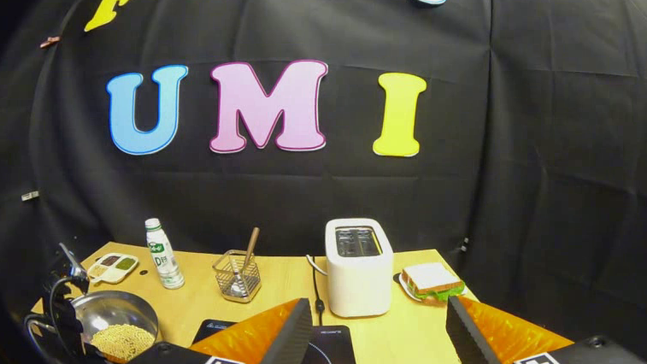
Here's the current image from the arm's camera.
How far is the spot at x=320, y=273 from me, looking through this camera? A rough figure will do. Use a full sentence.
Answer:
As far as I can tell, the spot at x=320, y=273 is 69 centimeters from the camera.
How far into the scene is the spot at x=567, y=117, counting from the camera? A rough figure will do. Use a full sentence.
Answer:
The camera sees the spot at x=567, y=117 at a depth of 56 centimeters.
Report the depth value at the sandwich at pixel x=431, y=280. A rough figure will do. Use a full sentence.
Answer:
The image puts the sandwich at pixel x=431, y=280 at a depth of 52 centimeters.
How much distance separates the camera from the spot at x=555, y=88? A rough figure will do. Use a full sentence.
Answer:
From the viewpoint of this photo, the spot at x=555, y=88 is 59 centimeters away.
